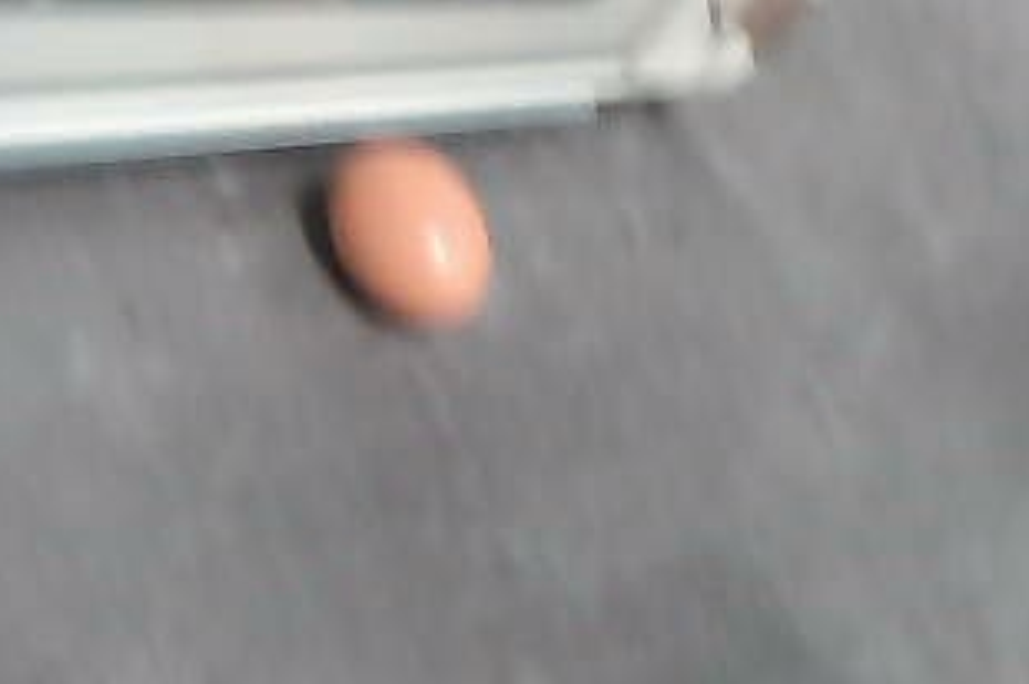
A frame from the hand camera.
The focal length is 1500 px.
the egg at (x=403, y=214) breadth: 4.6 centimetres
